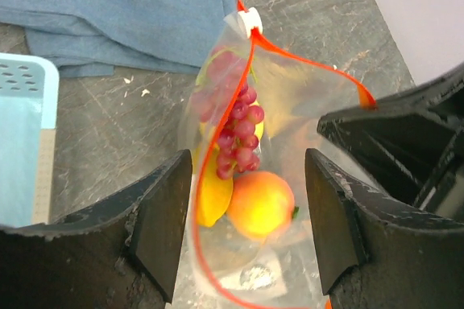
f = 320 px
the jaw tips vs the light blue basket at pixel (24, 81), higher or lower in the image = lower
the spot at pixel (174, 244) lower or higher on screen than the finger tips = lower
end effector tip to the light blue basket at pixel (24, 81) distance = 10.5in
